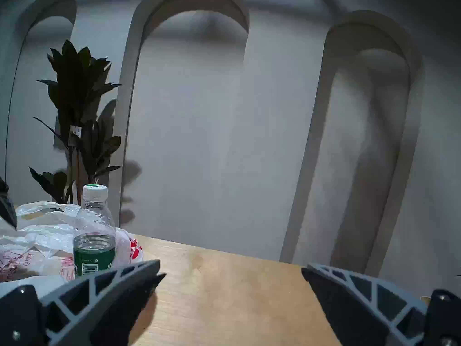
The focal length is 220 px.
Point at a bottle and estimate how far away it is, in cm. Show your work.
Position in the image: (93, 245)
Edge pixels: (74, 230), (115, 230)
Size in pixels = 115 - 74 = 41 px
Physical size ≈ 5.6 cm
Distance from the camera = focal length * physical size / size in pixels = 220 * 5.6 / 41 = 30.0 cm
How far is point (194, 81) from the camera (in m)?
1.563
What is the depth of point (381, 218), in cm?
172.2
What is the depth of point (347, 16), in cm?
130.3
